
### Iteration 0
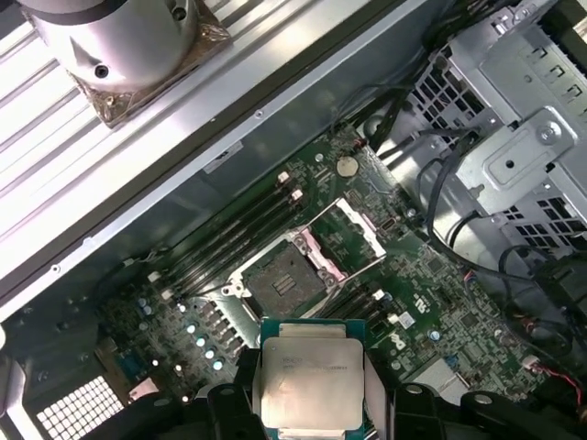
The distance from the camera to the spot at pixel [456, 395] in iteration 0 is three hundred eighteen millimetres.
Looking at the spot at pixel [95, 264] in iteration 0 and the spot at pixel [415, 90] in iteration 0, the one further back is the spot at pixel [415, 90] in iteration 0.

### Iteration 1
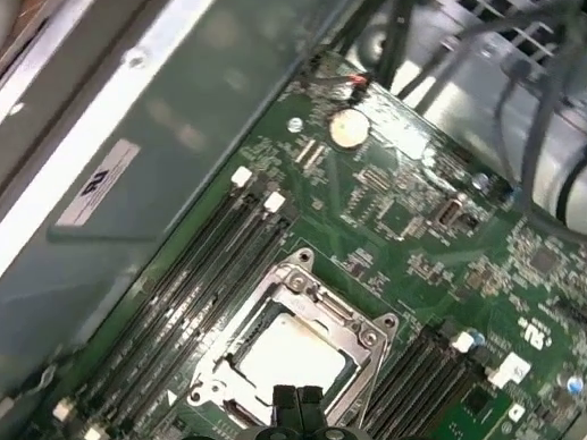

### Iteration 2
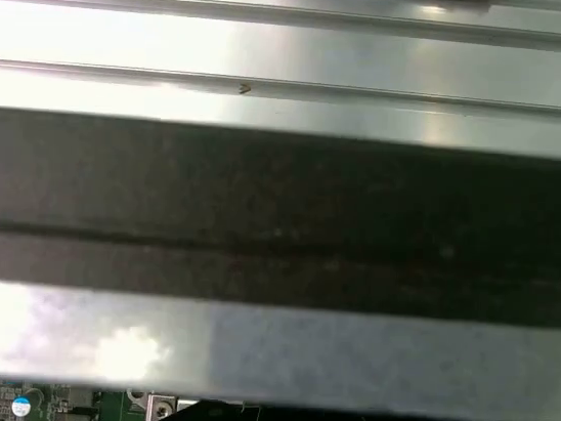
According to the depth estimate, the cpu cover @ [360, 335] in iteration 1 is two hundred thirty millimetres from the camera.
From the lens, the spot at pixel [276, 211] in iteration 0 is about three hundred thirty-nine millimetres away.
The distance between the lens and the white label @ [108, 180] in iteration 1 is one hundred thirty millimetres.
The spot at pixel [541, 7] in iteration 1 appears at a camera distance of two hundred fifteen millimetres.
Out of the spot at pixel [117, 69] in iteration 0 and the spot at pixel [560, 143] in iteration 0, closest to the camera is the spot at pixel [560, 143] in iteration 0.
